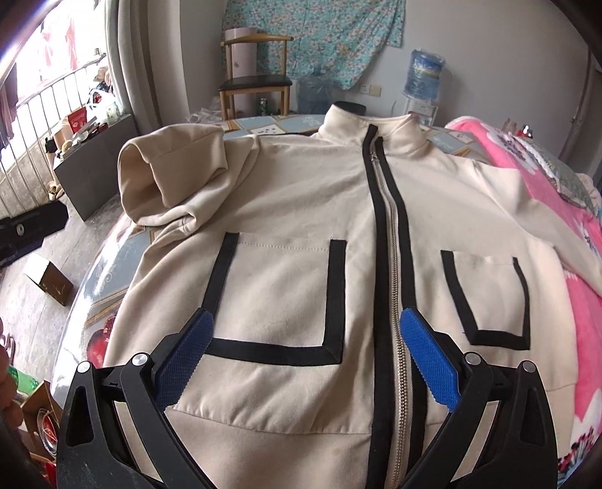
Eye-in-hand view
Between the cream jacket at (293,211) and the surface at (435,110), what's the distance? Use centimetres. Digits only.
173.2
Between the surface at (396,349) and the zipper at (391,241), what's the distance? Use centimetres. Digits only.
10.6
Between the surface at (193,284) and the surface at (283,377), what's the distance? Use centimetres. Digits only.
10.6
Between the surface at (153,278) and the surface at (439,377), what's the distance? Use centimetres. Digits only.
21.6
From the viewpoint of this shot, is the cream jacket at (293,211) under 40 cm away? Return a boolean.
true
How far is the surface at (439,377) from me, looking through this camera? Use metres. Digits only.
0.065
